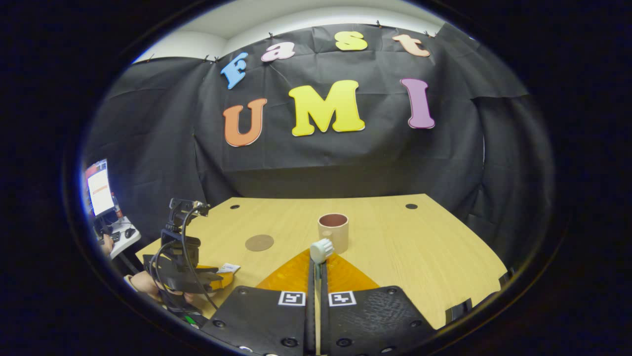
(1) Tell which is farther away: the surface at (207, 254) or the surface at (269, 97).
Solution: surface at (269, 97)
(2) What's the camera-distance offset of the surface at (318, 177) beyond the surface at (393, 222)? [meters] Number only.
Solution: 0.271
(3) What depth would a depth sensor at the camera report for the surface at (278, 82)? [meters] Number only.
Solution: 0.692
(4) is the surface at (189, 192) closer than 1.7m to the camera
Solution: yes
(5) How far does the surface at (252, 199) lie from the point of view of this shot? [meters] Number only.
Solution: 0.888
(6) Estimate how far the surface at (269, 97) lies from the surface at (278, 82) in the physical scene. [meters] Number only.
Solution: 0.119
